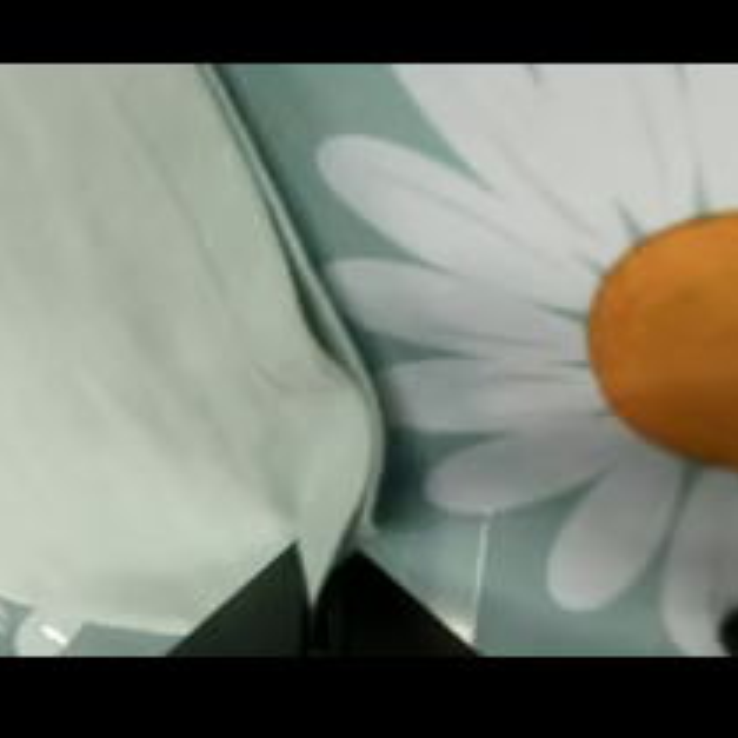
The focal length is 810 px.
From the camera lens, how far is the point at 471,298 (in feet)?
0.44

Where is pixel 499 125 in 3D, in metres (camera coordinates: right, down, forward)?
(0.018, -0.034, 0.116)

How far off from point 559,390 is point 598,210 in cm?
3.4

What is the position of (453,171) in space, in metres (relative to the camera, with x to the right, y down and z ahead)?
(0.012, -0.029, 0.123)

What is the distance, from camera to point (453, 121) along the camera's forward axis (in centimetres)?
11.8

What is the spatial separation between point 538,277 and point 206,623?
8.1 cm

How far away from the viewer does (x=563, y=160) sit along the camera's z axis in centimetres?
11.5

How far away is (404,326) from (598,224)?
3.9 cm

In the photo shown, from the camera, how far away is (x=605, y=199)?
0.12 meters

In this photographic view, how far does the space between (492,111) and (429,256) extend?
2.6 cm

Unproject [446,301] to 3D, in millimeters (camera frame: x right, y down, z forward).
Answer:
(13, -11, 137)

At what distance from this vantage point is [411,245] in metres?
0.13

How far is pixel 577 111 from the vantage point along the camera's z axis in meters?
0.11

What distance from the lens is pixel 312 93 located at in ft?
0.41

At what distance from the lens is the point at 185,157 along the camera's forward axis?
0.462ft

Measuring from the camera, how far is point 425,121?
0.12m

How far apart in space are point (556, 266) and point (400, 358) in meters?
0.04
